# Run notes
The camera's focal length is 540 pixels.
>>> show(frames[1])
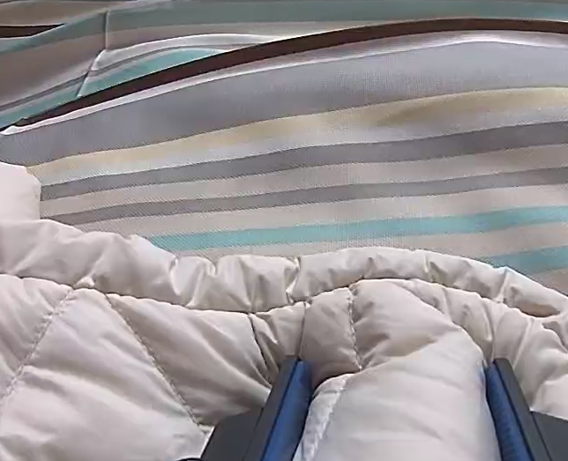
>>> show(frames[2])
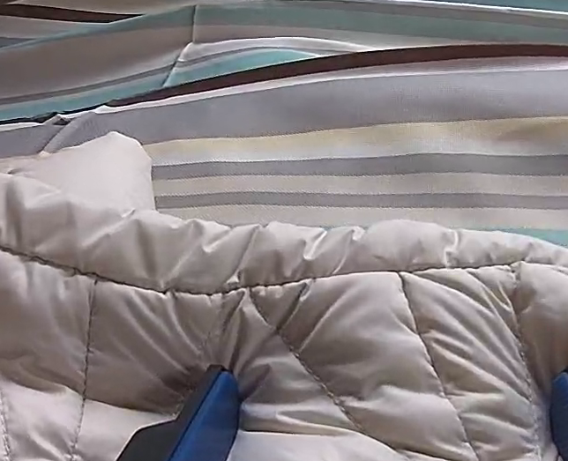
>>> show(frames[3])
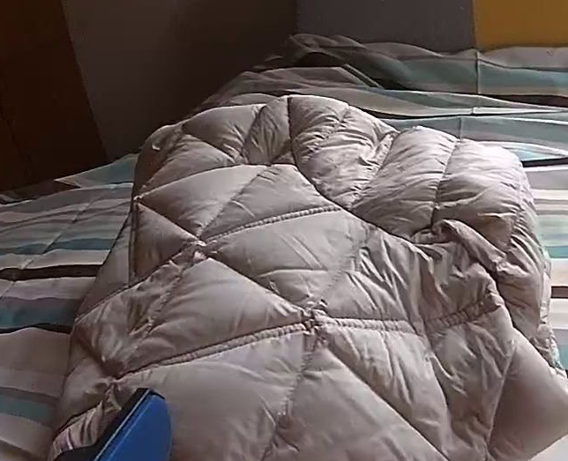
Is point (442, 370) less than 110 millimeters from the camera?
No

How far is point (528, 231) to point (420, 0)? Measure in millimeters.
About 839 millimeters

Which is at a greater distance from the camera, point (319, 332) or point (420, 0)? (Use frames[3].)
Point (420, 0)

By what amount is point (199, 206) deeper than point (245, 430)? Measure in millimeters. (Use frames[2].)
About 87 millimeters

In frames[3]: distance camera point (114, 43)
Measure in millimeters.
About 1703 millimeters

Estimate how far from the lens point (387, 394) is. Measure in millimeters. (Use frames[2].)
About 107 millimeters

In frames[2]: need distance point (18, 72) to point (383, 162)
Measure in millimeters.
About 387 millimeters

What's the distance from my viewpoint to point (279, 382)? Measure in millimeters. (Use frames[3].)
About 255 millimeters

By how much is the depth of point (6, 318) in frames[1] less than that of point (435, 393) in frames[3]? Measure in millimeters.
112 millimeters

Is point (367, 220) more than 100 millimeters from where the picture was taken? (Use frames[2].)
Yes

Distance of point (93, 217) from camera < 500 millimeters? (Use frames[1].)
Yes

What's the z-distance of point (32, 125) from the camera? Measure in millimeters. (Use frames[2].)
About 304 millimeters

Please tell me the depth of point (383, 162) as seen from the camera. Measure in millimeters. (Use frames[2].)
About 200 millimeters

